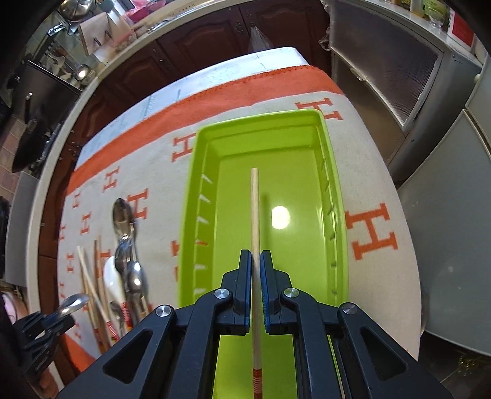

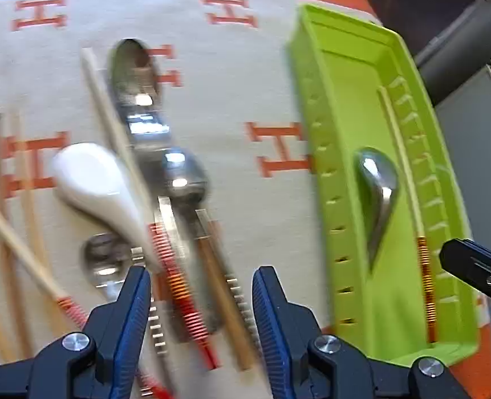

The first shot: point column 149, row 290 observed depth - 192 mm.
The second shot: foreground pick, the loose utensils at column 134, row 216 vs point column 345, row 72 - The loose utensils at column 134, row 216.
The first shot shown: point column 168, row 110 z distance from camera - 289 mm.
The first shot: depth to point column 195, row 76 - 318 mm.
